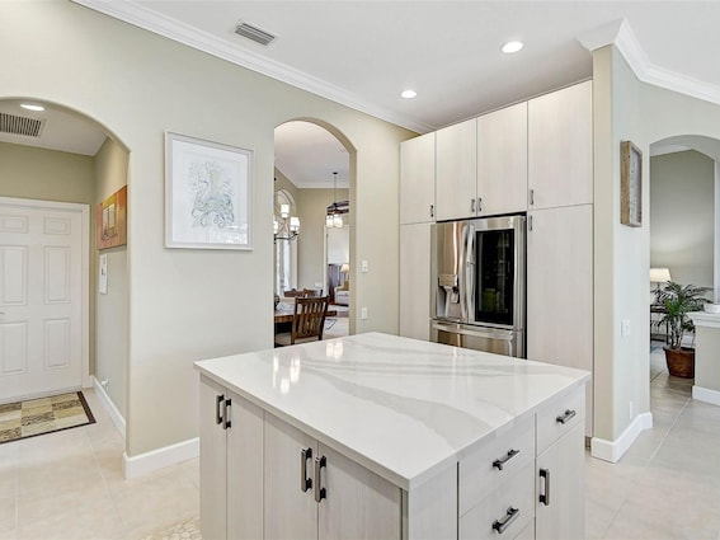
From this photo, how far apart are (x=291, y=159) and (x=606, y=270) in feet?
18.2

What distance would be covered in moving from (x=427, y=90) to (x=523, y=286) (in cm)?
193

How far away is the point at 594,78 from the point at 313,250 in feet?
24.0

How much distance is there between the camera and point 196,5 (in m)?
2.40

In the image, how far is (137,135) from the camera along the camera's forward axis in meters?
2.51

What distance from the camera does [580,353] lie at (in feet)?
9.23

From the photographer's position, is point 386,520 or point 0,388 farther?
point 0,388

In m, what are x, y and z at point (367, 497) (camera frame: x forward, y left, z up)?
(0.97, -0.02, -0.57)

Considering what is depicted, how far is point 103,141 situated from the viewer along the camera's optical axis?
4029 millimetres

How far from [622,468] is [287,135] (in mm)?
5171

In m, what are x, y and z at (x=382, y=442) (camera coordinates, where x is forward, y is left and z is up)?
(0.99, -0.06, -0.44)

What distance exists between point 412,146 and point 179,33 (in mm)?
2230

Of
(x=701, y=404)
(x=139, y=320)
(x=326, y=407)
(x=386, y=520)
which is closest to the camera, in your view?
(x=386, y=520)

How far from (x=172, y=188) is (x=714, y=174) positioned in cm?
697

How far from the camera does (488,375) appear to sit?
1576 mm

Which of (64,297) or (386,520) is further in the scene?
(64,297)

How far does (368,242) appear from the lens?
12.7 feet

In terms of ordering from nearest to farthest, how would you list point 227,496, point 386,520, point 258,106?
1. point 386,520
2. point 227,496
3. point 258,106

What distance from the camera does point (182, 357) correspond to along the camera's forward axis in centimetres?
270

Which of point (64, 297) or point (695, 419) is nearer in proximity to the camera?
point (695, 419)

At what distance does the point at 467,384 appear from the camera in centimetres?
146

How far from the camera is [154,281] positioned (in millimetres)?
2561

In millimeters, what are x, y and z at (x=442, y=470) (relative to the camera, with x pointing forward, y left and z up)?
(916, -194, -471)
